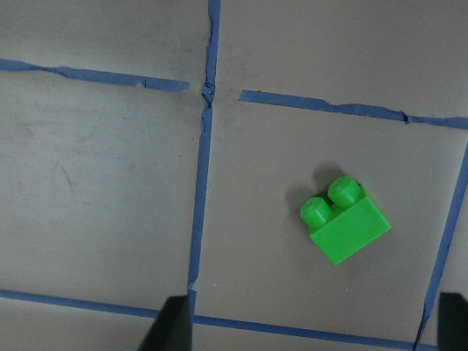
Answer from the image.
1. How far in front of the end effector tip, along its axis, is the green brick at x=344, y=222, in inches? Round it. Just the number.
8
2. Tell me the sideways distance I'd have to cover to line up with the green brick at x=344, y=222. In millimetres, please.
right: 41
